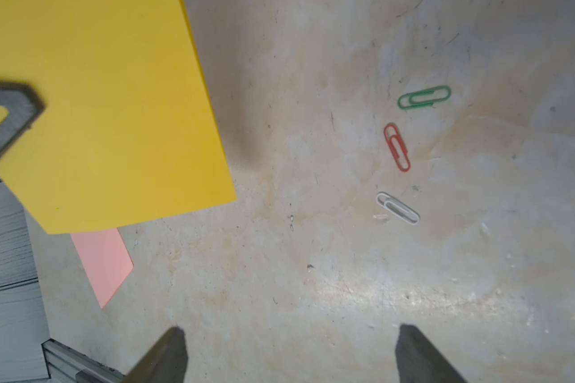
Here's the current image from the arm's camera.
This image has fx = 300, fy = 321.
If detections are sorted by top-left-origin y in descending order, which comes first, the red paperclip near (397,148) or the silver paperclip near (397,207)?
the silver paperclip

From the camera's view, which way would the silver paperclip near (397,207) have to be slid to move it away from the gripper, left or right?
right

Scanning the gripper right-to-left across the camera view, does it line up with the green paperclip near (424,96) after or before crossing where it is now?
before

